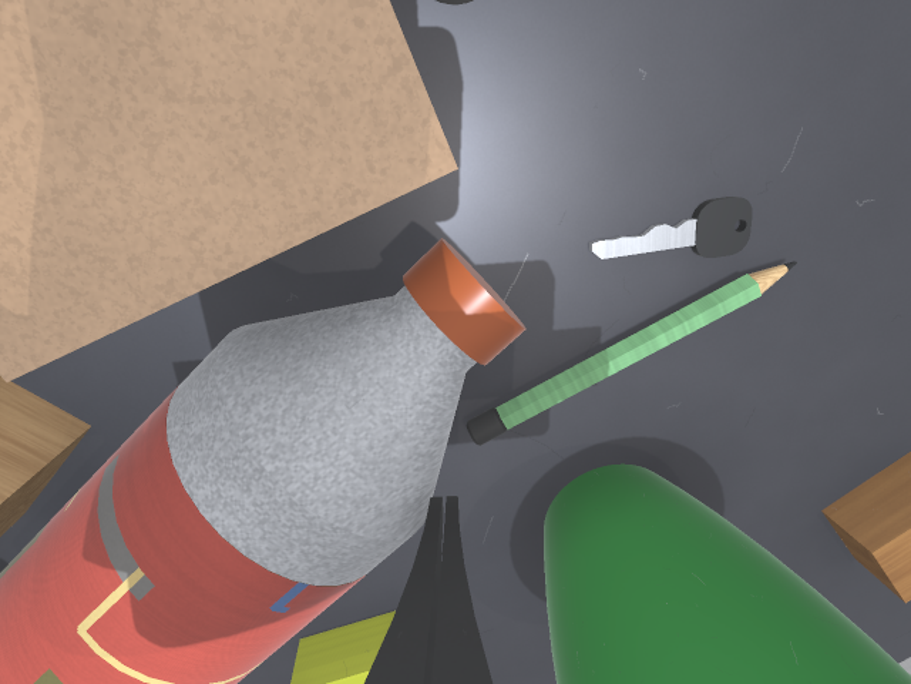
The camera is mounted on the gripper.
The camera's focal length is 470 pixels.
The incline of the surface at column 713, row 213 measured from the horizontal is 0°.
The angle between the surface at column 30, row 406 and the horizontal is 90°.
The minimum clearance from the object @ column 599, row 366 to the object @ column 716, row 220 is 0.8 centimetres.
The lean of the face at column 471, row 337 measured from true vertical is 80°.
